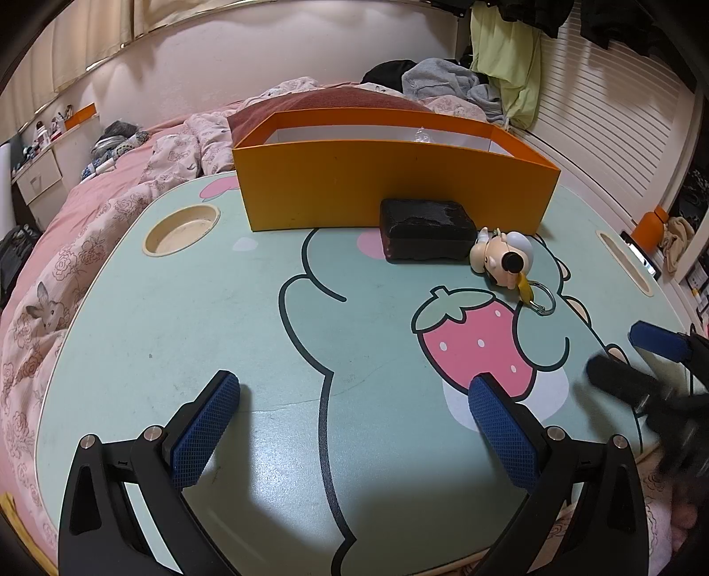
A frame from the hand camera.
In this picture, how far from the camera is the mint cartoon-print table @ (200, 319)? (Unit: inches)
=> Around 5.4 in
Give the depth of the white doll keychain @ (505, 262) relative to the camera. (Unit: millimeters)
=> Around 131 mm
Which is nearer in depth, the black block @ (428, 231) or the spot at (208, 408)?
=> The spot at (208, 408)
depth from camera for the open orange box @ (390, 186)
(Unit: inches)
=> Around 6.5 in
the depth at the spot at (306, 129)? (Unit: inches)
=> Around 9.3 in
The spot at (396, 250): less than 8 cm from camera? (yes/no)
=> No
